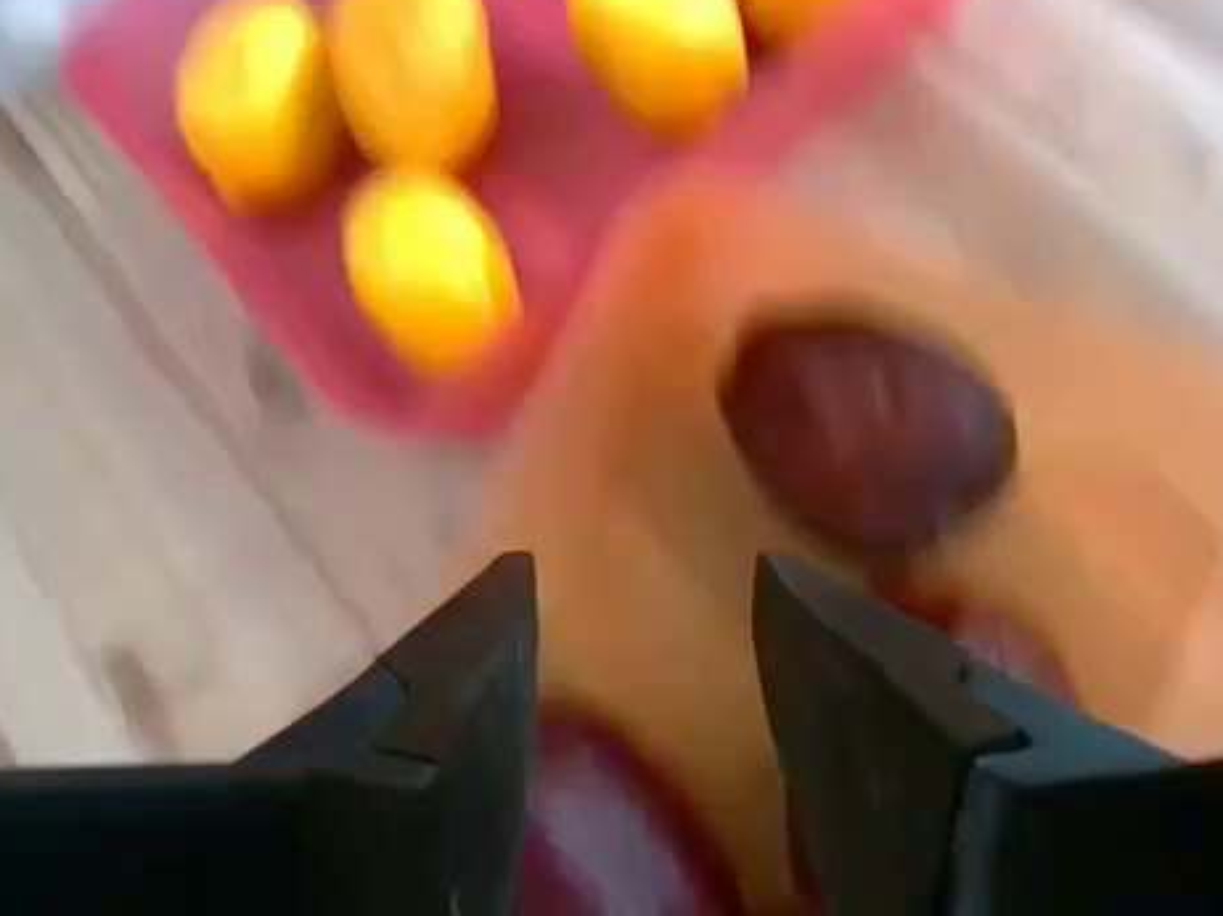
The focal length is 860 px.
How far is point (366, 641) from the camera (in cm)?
28.1
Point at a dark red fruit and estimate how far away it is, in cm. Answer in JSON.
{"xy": [866, 432], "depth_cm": 20.5}
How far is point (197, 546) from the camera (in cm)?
30.2
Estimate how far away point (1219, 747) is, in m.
0.226
